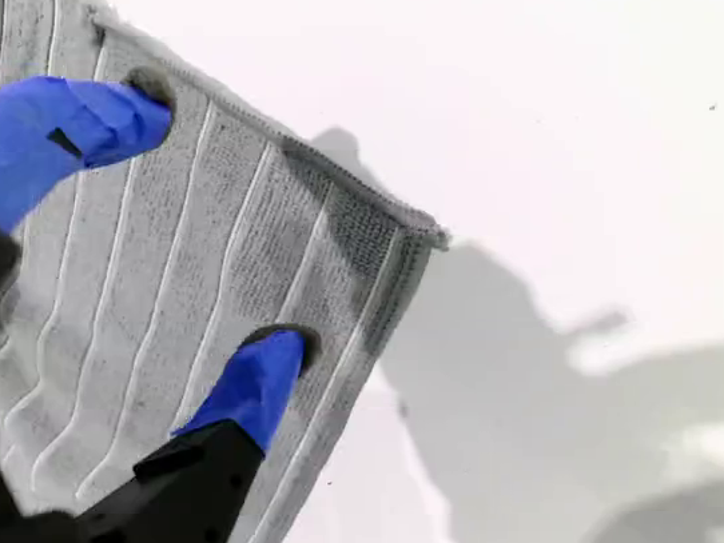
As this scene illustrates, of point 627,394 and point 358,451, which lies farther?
point 358,451

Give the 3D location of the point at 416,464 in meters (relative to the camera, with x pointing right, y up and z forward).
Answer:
(0.017, -0.060, 0.187)

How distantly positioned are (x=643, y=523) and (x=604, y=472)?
0.015 meters

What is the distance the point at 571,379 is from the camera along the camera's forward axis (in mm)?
157

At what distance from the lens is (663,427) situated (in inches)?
5.84

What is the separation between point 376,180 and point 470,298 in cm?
4.2

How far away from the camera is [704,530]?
0.148m

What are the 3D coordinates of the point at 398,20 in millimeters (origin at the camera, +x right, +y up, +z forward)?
(10, 67, 162)

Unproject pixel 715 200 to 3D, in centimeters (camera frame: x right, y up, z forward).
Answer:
(7.7, 1.5, 13.4)

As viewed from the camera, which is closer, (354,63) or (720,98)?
(720,98)

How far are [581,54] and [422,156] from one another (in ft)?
0.150

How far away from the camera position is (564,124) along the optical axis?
5.75 inches

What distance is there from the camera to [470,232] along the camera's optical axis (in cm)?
16.3

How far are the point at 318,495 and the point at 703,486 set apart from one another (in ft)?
0.382

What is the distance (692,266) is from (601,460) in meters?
0.055

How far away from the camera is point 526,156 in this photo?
15.2cm

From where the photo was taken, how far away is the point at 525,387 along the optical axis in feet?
0.538

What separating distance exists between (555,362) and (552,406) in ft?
0.040

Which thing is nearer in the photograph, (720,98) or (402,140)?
(720,98)

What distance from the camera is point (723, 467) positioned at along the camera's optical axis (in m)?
0.143

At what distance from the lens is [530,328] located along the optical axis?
160mm
